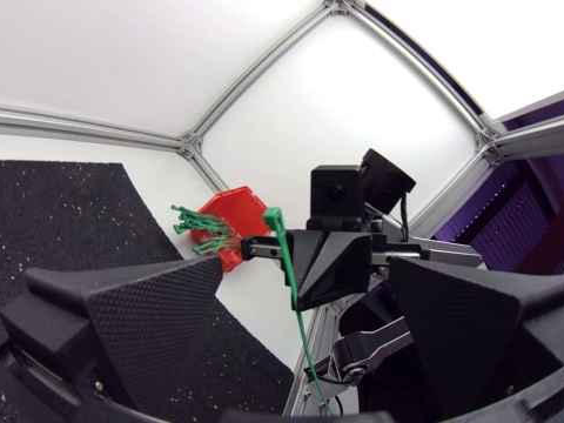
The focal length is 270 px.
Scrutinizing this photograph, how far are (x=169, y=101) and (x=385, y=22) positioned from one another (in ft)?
2.400

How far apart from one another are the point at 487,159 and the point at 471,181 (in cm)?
9.1

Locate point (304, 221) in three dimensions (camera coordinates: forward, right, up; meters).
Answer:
(0.833, 0.071, -0.032)

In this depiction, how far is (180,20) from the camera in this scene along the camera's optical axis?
0.448m

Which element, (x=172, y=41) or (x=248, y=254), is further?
(x=172, y=41)

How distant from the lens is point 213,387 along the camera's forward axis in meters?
0.325

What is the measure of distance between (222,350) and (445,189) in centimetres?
70.8

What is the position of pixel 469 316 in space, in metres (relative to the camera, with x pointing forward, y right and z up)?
(0.052, 0.047, -0.028)

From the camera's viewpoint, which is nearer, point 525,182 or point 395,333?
point 395,333

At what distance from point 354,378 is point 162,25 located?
79.5 centimetres

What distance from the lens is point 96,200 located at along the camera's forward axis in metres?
0.402

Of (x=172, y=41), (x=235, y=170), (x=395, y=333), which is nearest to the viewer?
(x=395, y=333)

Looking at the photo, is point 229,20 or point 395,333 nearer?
point 395,333

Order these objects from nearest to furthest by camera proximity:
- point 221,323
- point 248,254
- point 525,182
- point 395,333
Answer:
point 248,254 → point 395,333 → point 221,323 → point 525,182

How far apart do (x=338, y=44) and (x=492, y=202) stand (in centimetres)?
236.3

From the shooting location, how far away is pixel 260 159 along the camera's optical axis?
84.5 centimetres

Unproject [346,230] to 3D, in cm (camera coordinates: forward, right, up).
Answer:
(21.8, 5.3, -1.7)

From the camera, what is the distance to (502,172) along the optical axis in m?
1.996

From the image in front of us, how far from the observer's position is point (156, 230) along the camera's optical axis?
492 mm

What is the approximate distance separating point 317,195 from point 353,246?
64mm

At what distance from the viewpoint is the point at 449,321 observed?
0.199ft

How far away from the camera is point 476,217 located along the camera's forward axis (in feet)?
6.994

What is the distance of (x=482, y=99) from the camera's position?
1.770 ft
